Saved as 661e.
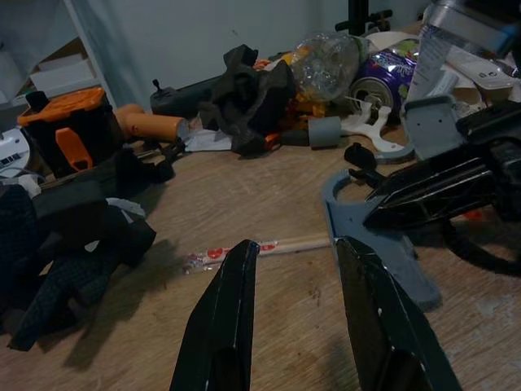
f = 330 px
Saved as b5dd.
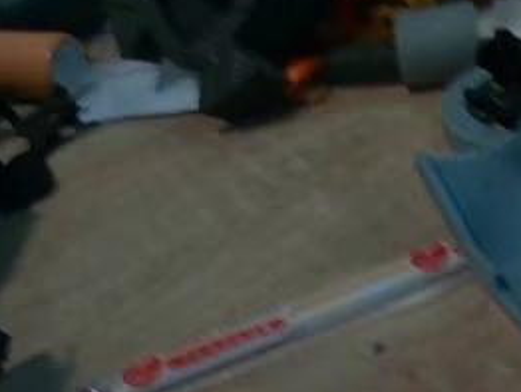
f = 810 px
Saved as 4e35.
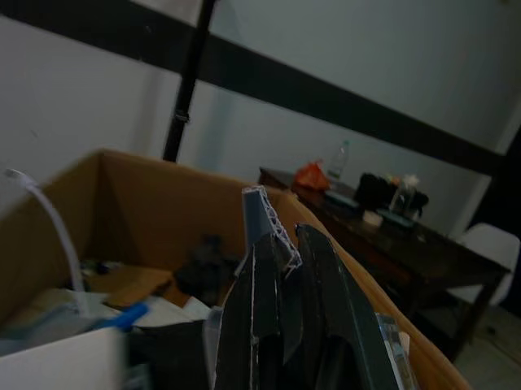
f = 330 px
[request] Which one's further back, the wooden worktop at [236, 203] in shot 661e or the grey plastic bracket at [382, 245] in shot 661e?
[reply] the wooden worktop
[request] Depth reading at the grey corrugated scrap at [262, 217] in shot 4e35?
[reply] 11.2 cm
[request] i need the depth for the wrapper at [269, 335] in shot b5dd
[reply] 23.3 cm
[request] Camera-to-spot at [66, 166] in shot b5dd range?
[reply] 35.1 cm
